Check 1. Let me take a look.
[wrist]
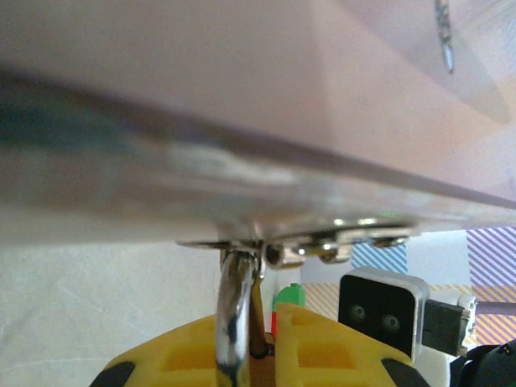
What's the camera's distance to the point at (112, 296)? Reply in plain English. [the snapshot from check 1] It's about 158 millimeters away.
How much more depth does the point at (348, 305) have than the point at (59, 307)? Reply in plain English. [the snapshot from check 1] Approximately 51 millimeters.
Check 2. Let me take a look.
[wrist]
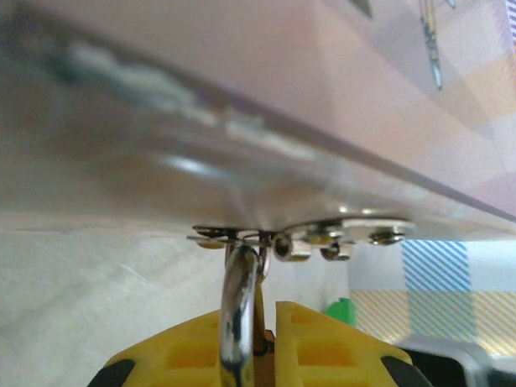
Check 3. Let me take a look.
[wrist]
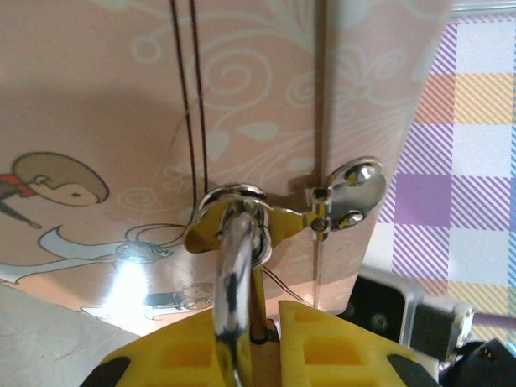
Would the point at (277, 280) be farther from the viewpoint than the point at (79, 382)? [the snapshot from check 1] Yes
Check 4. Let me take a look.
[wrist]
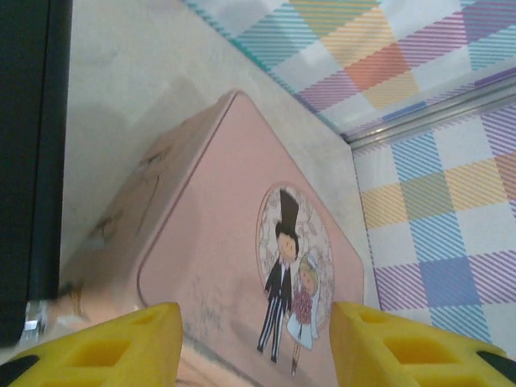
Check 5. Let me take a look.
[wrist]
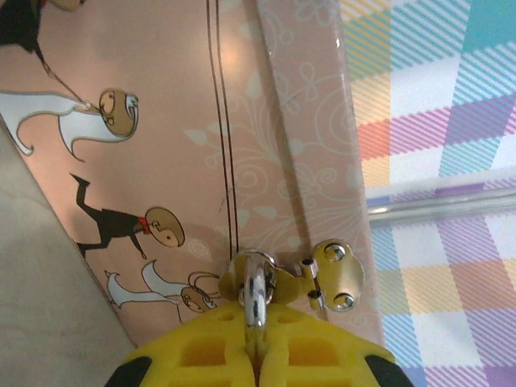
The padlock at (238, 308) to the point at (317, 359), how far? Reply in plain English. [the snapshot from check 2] approx 24 millimeters
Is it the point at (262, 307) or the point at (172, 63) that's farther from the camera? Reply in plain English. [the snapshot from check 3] The point at (262, 307) is deeper.
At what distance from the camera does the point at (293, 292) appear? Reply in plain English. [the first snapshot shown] Maybe 384 millimeters.
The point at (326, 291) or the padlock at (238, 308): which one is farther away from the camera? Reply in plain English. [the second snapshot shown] That's the point at (326, 291).
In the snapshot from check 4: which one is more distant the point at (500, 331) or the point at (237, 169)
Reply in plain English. Farther: the point at (500, 331)
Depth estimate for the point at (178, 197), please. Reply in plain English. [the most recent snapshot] Roughly 88 millimeters.
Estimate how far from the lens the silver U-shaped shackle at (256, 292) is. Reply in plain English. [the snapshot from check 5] Maybe 75 millimeters.
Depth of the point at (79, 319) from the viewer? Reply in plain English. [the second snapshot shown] The camera is 119 millimeters from the point at (79, 319).
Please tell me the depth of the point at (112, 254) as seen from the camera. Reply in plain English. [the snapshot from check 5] Close to 100 millimeters.
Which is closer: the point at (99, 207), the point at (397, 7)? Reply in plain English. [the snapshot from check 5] That's the point at (99, 207).
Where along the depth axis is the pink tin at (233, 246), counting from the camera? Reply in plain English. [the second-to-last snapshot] The pink tin at (233, 246) sits about 193 millimeters away.
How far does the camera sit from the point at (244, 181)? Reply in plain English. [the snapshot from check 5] Approximately 84 millimeters.
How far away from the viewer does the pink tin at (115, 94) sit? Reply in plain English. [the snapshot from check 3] Around 45 millimeters.
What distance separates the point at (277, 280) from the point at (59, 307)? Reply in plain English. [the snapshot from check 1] approx 307 millimeters
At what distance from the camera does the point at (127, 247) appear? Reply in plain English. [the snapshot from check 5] Around 98 millimeters.
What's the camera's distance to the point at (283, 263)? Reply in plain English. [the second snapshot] Looks like 291 millimeters.
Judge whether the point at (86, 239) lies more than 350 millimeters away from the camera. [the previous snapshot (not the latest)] No
